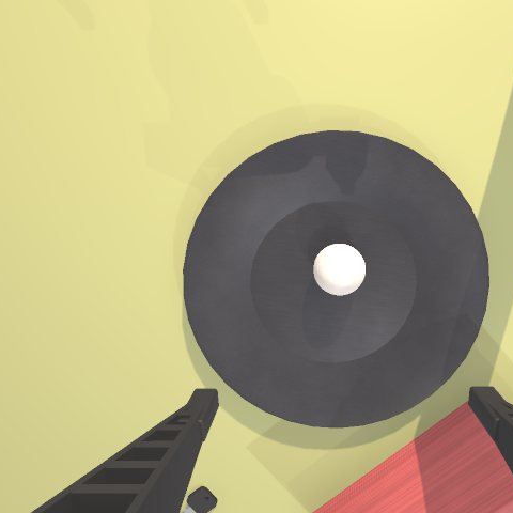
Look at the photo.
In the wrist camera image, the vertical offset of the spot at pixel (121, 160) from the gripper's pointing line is 9cm up.
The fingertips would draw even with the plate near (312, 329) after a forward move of 16cm.
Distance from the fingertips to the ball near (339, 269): 12cm.
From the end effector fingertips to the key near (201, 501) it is 29cm.
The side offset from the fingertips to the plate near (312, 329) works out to 1cm left.
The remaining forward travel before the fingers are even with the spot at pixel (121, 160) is 17cm.
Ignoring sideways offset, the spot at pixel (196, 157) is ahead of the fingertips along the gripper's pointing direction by 17cm.
